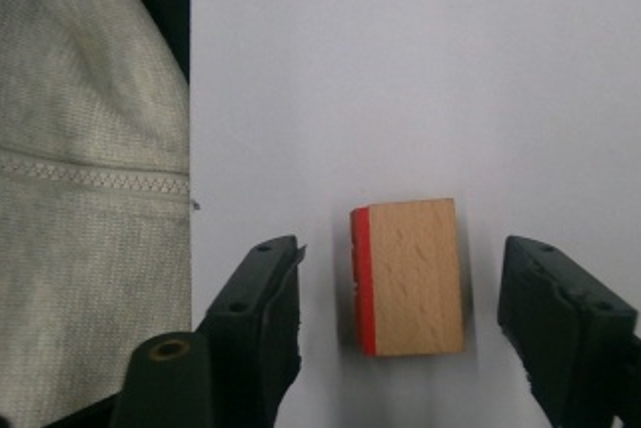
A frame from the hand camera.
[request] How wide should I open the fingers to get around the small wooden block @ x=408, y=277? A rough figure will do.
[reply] About 25 mm across.
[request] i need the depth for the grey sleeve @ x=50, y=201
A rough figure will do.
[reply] Estimated at 147 mm.
